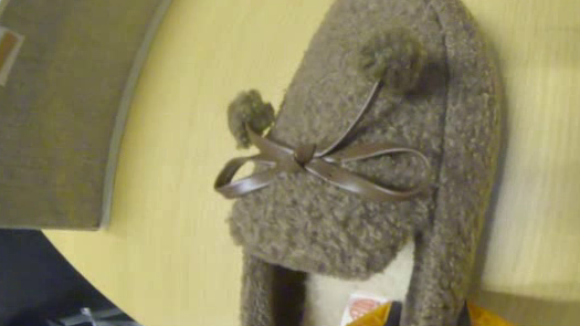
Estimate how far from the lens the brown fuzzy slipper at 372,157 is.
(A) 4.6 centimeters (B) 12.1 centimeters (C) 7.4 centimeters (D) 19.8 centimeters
B
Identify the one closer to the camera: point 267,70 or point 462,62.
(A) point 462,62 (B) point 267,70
A
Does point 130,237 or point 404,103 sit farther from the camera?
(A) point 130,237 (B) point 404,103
A
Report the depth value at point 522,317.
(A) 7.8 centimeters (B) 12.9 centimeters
B
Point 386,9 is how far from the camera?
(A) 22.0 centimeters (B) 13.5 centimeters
B
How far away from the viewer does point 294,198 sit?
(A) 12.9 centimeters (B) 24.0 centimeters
A
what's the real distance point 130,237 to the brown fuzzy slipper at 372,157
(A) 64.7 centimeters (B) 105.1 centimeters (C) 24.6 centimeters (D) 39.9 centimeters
C
